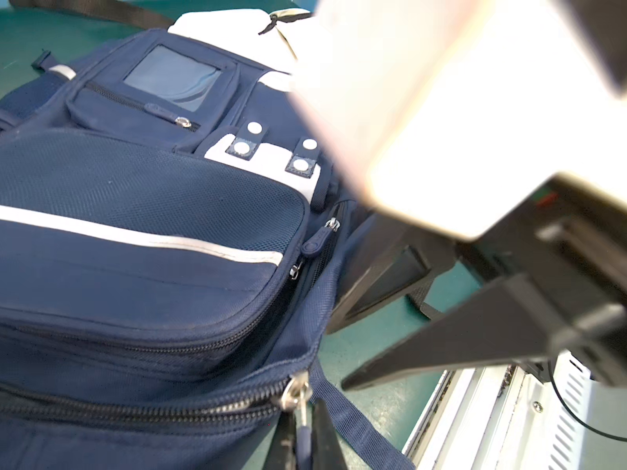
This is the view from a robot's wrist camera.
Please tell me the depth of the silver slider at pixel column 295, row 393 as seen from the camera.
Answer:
93mm
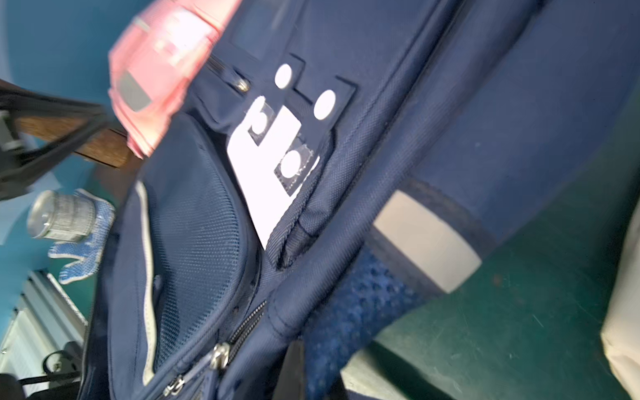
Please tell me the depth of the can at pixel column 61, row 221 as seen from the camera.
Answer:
414mm
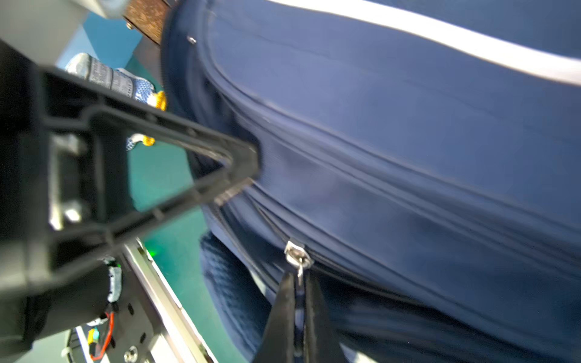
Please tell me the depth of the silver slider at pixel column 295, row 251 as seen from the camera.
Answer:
105mm
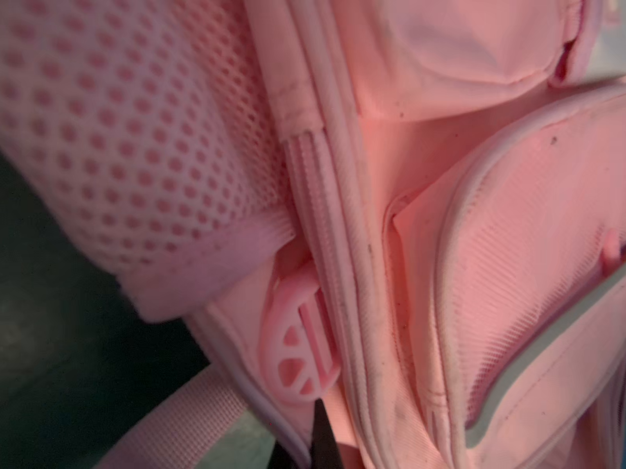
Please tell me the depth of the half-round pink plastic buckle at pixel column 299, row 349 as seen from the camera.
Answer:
83mm
